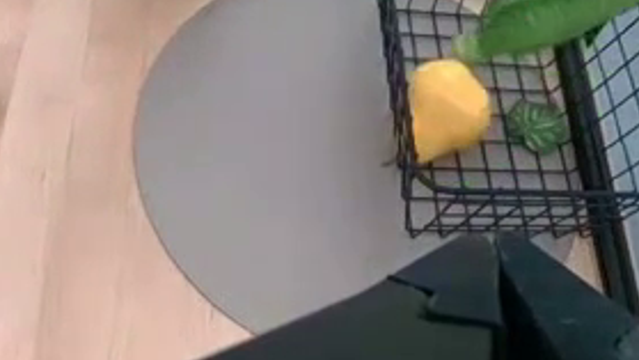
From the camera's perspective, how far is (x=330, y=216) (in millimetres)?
589

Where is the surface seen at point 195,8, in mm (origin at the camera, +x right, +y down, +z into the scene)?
(-108, -154, 665)

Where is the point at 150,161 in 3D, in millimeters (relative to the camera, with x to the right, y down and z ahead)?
(-129, -15, 585)

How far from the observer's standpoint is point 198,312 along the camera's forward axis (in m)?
0.535

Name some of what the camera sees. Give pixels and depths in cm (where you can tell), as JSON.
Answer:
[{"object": "yellow fruit", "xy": [450, 106], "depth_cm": 58.1}, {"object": "basket", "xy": [523, 85], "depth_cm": 68.7}, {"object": "stalk", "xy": [523, 3]}]

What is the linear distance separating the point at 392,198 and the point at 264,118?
12.7cm

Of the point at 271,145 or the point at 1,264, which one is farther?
the point at 271,145

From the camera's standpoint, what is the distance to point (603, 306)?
0.077 m

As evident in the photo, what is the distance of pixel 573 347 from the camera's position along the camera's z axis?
6.8 centimetres

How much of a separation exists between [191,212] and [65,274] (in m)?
0.098

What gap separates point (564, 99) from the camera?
0.686m

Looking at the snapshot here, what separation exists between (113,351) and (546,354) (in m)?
0.483

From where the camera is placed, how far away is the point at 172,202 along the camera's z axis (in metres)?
0.572

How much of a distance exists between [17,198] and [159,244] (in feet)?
0.347

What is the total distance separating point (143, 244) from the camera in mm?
552

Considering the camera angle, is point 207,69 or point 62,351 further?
point 207,69

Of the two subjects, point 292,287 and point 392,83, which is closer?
point 292,287

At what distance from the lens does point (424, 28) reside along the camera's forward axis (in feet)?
2.294
